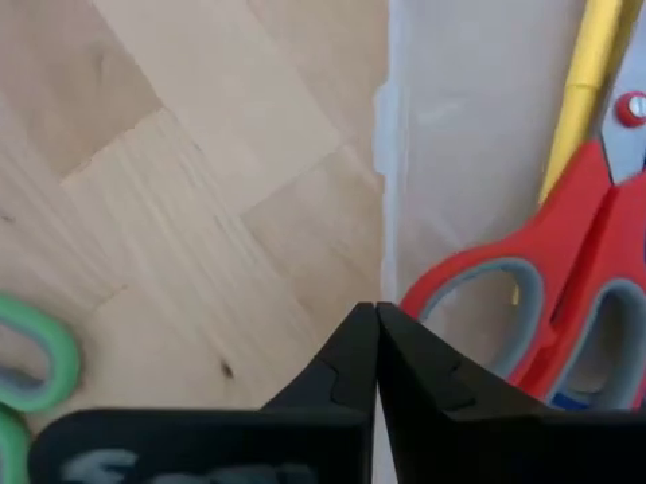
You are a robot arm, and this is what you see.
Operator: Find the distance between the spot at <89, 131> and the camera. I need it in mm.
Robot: 162 mm
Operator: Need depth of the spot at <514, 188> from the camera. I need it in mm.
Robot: 150 mm
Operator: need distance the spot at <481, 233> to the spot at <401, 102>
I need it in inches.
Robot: 2.1 in
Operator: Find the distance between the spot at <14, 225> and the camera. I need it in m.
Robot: 0.160 m
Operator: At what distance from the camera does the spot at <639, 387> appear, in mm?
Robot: 120 mm
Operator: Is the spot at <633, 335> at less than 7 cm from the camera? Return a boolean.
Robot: false
